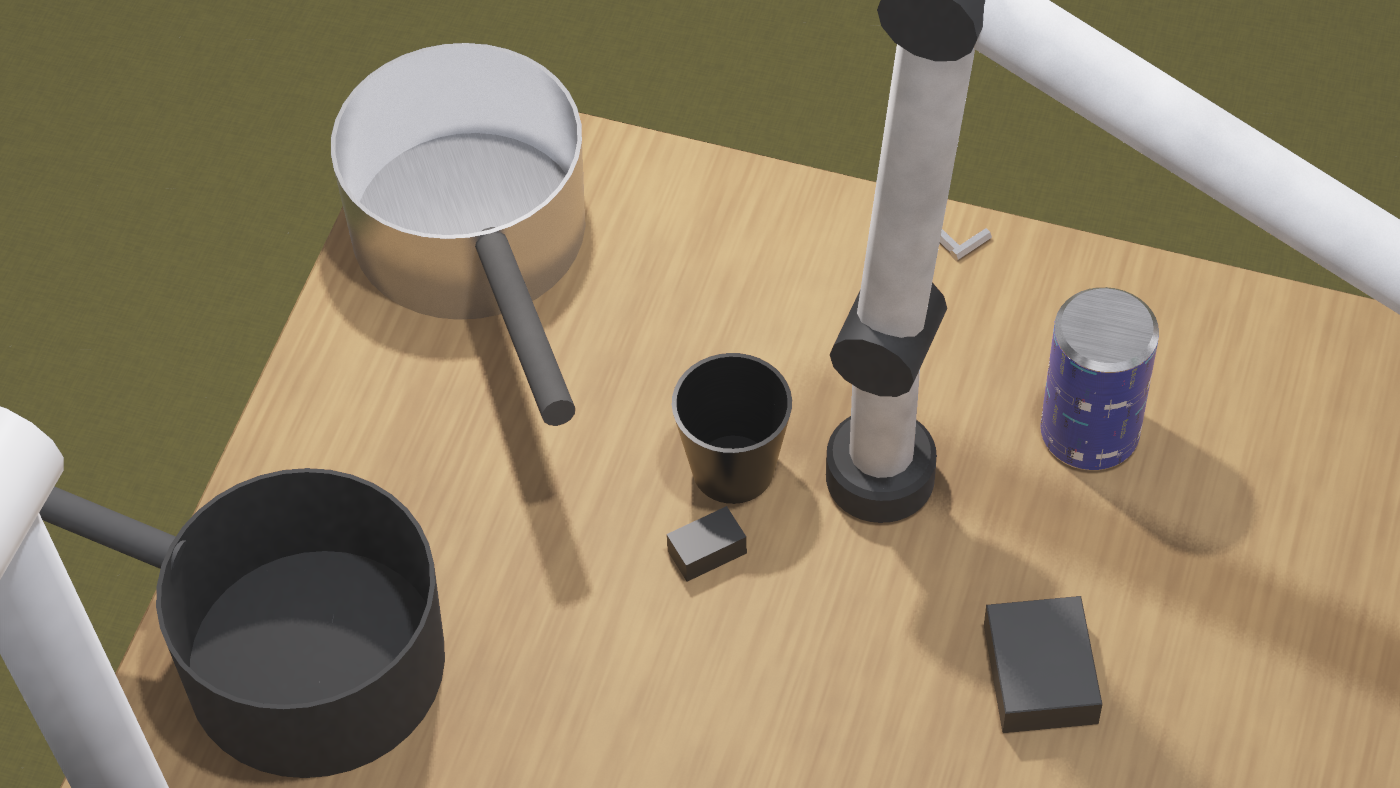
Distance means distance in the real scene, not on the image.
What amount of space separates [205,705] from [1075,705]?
0.532 meters

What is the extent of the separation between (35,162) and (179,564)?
3.905 feet

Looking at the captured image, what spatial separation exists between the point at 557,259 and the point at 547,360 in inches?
6.91

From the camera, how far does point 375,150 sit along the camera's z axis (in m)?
2.058

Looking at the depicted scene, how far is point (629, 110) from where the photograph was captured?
9.598ft

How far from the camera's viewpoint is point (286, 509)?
1857 mm

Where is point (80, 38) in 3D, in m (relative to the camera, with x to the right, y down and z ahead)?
(-0.634, -0.364, 2.994)

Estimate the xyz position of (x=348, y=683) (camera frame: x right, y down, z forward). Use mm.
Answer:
(-222, 183, 1845)

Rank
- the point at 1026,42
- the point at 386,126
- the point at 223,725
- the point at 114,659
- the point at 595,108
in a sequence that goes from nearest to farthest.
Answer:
the point at 1026,42 < the point at 223,725 < the point at 386,126 < the point at 114,659 < the point at 595,108

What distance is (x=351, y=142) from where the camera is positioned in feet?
6.622

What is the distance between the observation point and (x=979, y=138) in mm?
2897

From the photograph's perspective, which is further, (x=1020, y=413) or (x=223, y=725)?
(x=1020, y=413)

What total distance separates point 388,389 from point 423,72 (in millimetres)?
229

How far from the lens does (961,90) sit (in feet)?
5.146

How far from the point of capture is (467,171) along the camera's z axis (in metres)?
2.075

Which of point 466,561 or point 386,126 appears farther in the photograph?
point 386,126

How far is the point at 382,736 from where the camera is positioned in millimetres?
1801
